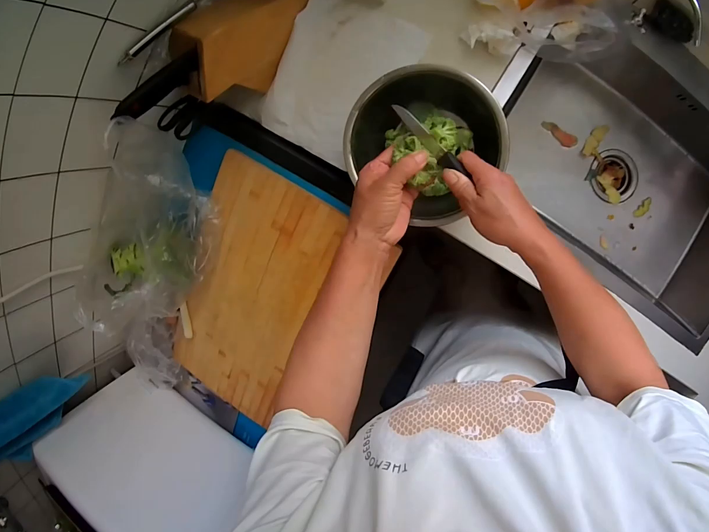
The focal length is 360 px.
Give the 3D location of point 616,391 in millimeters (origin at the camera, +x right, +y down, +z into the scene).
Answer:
(249, 128, 267)

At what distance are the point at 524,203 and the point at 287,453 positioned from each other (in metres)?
0.323

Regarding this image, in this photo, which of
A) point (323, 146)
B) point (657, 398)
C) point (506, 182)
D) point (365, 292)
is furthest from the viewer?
point (323, 146)

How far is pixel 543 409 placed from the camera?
0.245 metres

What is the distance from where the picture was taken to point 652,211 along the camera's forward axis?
1.787 ft

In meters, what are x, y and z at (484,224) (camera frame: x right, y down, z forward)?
(0.120, -0.039, 0.316)

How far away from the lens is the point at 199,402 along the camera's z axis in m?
0.700

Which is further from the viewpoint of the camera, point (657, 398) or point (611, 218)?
point (611, 218)

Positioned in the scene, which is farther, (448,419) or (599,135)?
(599,135)

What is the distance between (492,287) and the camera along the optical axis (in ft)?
3.347

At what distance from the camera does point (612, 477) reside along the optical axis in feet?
0.539

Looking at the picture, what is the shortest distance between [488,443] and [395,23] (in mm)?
544

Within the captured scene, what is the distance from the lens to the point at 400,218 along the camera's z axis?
15.15 inches

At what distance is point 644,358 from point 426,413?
0.225m

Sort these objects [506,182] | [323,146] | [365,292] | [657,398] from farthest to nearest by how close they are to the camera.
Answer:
[323,146] > [365,292] > [506,182] > [657,398]

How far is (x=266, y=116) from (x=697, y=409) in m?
0.678

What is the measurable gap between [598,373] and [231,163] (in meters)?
0.560

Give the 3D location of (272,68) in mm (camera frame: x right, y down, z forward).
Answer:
(-141, -301, 492)

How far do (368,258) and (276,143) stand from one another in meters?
0.292

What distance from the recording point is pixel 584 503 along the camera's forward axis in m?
0.157

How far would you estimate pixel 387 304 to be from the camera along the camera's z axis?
1.195 meters

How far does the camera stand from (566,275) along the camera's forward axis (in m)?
0.286
